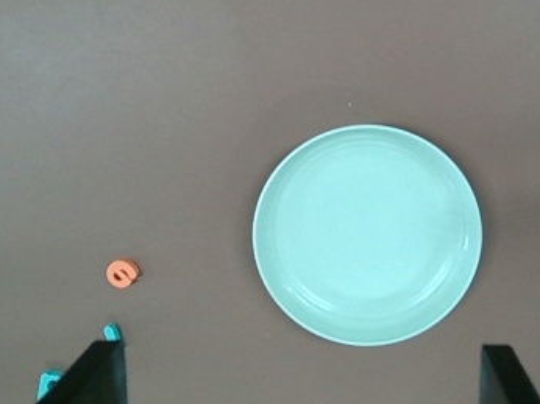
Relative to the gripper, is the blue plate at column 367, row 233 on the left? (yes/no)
no
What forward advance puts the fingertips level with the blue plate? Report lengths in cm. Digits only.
37.4
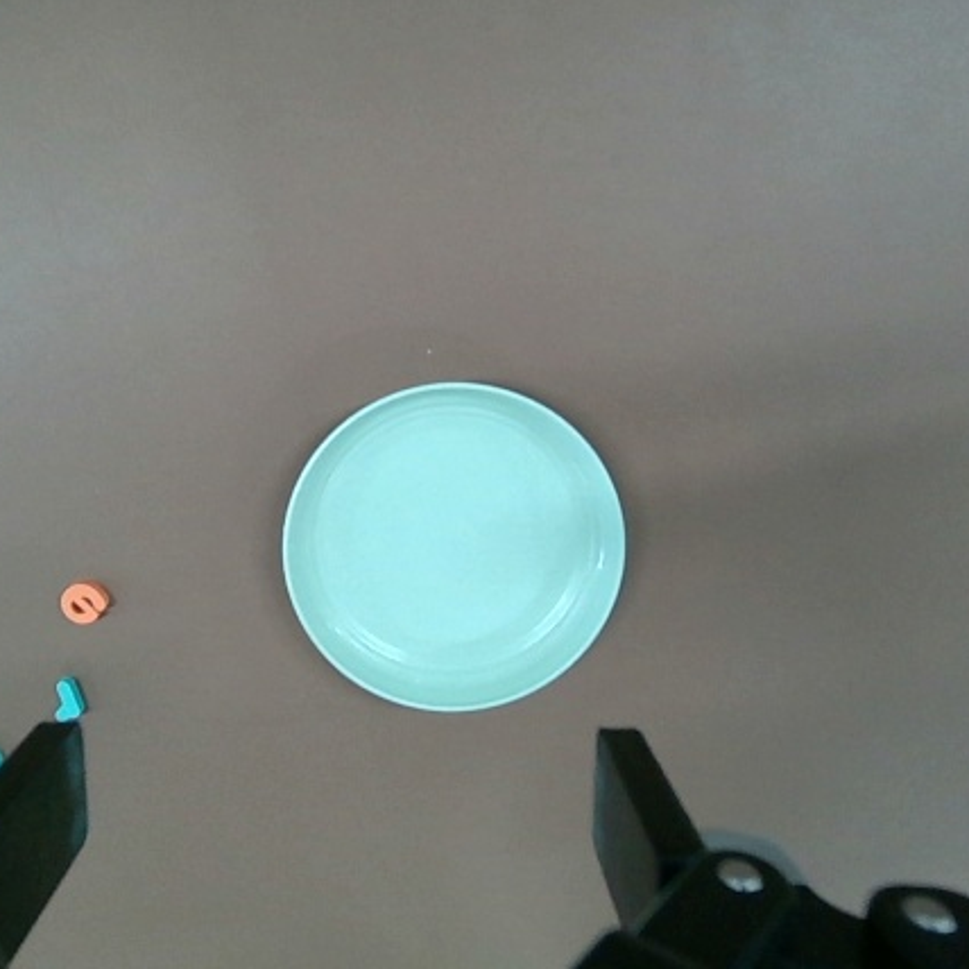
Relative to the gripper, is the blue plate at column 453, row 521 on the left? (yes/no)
no
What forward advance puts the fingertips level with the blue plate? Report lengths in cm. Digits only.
36.0
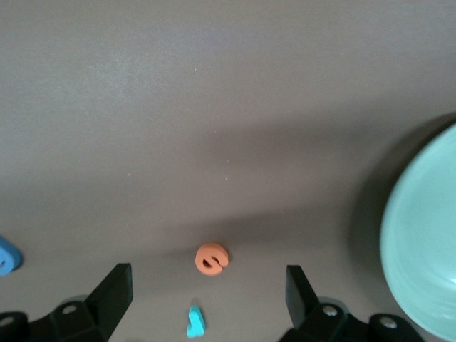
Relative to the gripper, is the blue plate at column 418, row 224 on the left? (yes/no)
no
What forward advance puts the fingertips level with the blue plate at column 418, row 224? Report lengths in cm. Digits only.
5.5
